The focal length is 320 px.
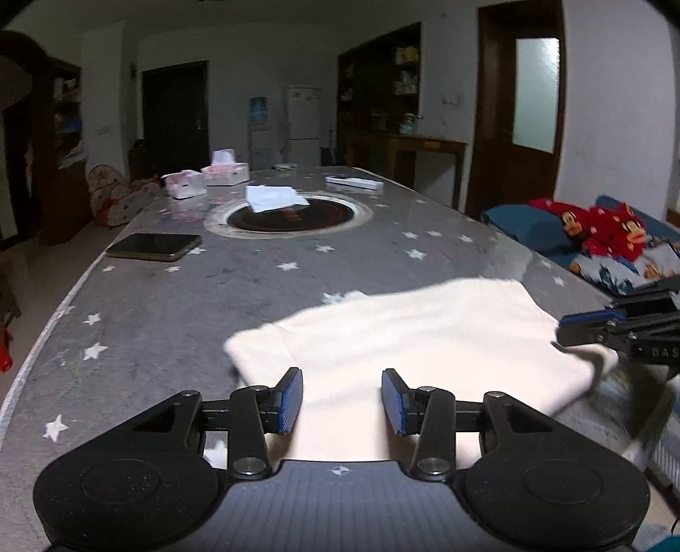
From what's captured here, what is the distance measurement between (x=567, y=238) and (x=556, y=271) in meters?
1.17

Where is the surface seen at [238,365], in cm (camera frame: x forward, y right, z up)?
(18.5, -6.4, -4.1)

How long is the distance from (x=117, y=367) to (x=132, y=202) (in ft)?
11.04

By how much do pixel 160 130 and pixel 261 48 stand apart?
192.9 cm

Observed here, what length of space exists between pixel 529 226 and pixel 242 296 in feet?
4.06

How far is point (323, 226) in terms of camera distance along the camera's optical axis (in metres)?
0.51

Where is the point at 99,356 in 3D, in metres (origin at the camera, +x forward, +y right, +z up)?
(0.210, -0.209, -0.050)

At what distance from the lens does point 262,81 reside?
379.4 cm

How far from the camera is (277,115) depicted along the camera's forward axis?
13.541 feet

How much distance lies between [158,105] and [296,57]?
2.19 meters

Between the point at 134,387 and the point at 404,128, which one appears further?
the point at 404,128

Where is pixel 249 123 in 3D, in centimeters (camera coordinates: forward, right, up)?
(406.9, -138.8, 262.7)

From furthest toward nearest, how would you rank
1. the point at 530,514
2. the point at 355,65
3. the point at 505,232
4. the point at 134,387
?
1. the point at 355,65
2. the point at 505,232
3. the point at 134,387
4. the point at 530,514

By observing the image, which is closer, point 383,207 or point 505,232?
point 383,207

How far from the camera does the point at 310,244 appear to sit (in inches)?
16.62

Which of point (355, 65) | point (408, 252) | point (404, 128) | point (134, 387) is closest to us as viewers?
point (134, 387)

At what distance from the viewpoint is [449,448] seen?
6.6 centimetres

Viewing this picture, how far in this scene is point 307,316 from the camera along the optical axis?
0.763ft

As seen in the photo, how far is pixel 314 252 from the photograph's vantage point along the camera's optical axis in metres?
0.40

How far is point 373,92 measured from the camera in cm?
351.6

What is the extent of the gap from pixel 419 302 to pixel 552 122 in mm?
2406

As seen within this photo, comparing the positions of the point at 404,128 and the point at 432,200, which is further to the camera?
the point at 404,128

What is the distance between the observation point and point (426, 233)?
1.562 ft
